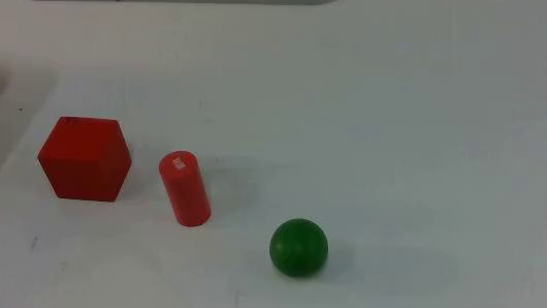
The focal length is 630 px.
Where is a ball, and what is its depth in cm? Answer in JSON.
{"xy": [297, 247], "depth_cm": 44.9}
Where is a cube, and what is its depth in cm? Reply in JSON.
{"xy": [85, 158], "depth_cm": 49.3}
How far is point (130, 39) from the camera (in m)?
0.683
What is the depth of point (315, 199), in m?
0.525
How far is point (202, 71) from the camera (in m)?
0.643
